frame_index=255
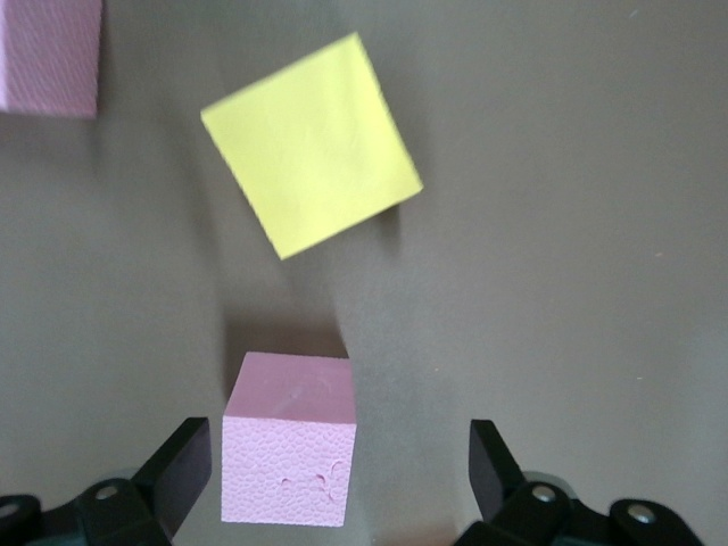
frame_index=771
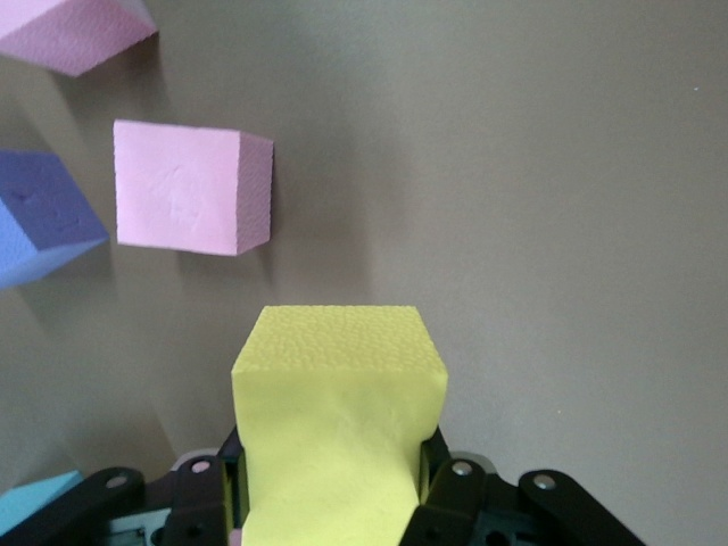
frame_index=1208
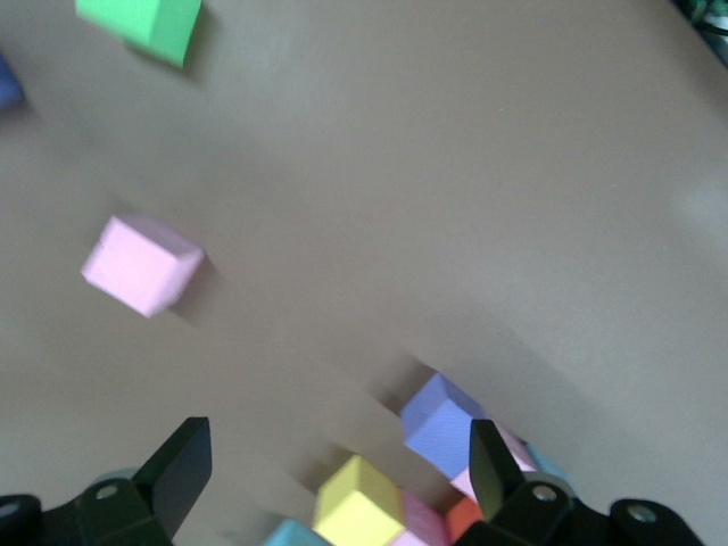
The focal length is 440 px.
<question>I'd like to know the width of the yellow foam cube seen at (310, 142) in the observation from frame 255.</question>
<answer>62 millimetres</answer>
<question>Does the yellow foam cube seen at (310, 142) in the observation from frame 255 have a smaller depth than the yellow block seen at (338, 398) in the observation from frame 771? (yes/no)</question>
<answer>No</answer>
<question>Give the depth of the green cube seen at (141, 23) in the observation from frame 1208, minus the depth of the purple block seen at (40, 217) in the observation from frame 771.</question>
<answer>98 millimetres</answer>
